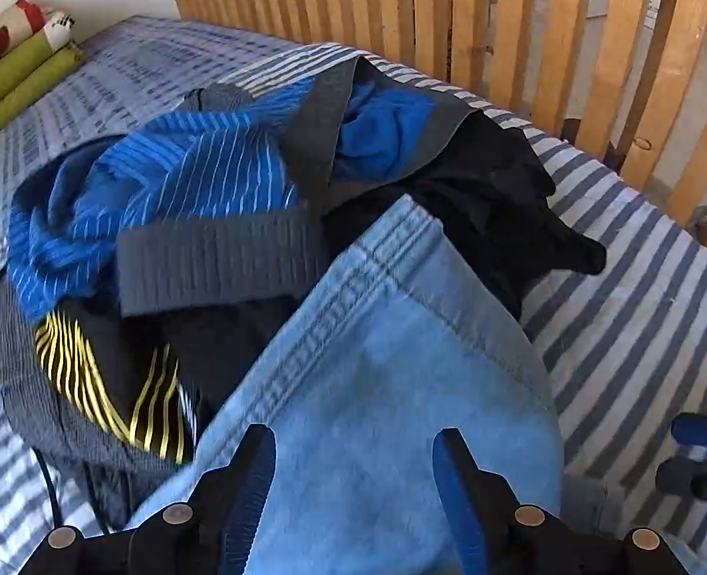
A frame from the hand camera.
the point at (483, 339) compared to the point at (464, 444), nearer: the point at (464, 444)
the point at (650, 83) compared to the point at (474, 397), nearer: the point at (474, 397)
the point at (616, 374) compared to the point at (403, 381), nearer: the point at (403, 381)
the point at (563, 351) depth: 22 cm
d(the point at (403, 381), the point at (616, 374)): 16 cm
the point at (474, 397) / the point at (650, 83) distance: 31 cm
